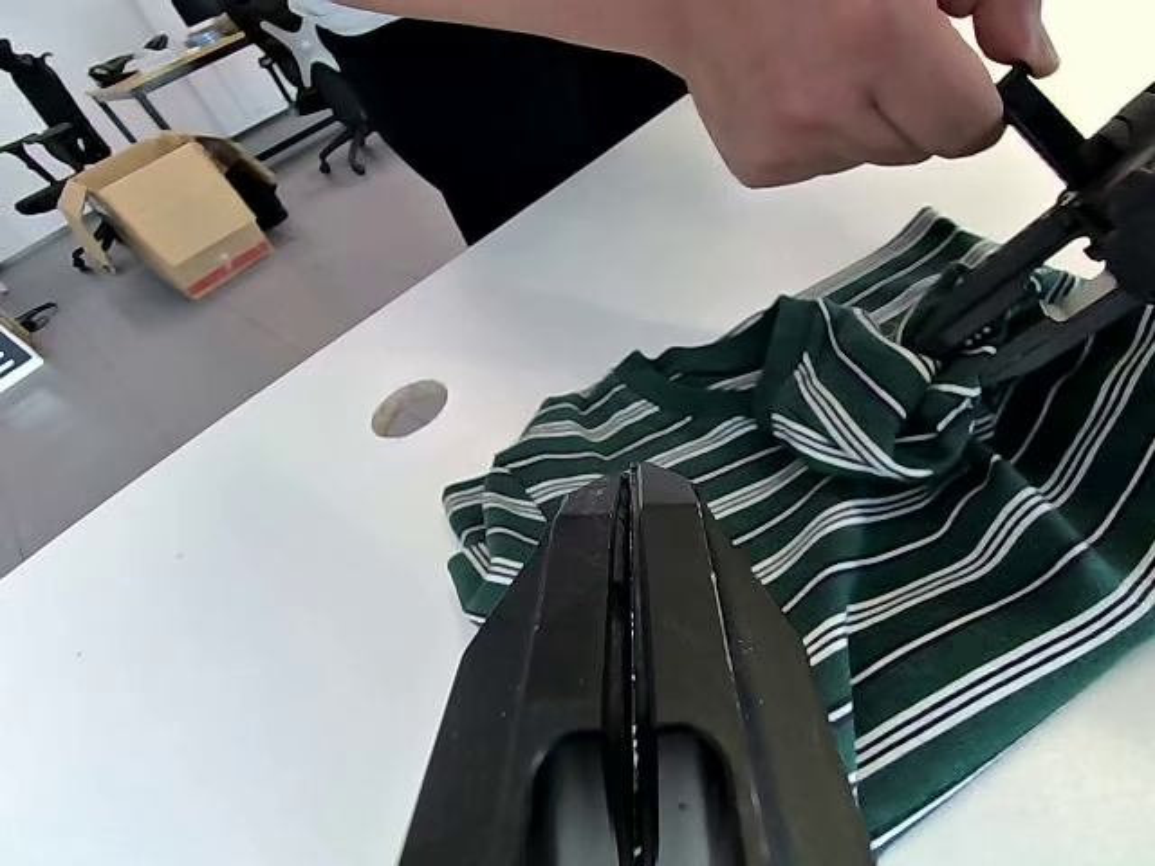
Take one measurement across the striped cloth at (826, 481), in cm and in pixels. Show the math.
Physical size ≈ 18.7 cm
Edge pixels: (714, 343), (1028, 730)
Apparent size = sqrt((1028 - 714)^2 + (730 - 343)^2) = 498 px
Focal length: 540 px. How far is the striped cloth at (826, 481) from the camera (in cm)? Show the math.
Depth = focal length * physical size / apparent size = 540 * 18.7 / 498 = 20.3 cm
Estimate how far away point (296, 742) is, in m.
0.229
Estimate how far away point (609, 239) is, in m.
0.417
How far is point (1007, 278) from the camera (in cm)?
17.8
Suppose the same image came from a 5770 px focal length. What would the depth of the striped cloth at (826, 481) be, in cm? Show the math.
Depth = focal length * physical size / apparent size = 5770 * 18.7 / 498 = 216.7 cm
